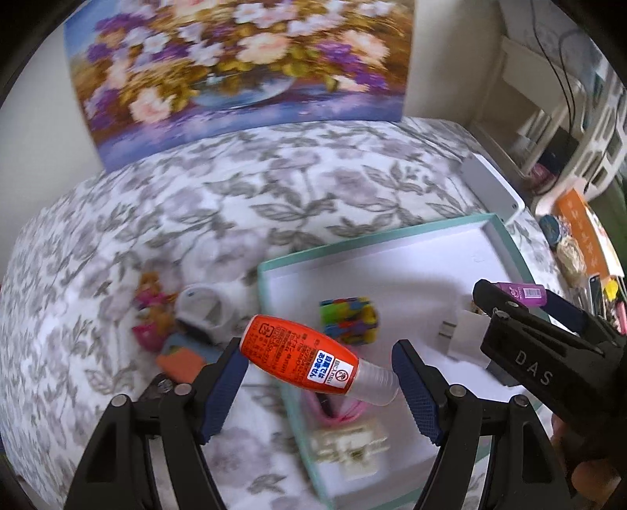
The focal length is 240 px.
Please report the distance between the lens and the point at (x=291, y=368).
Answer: 0.098 m
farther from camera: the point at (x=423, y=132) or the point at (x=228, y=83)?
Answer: The point at (x=423, y=132)
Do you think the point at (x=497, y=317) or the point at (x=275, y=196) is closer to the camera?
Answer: The point at (x=497, y=317)
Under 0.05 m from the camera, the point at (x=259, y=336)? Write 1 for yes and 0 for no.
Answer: 0
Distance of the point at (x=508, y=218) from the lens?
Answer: 0.251 m
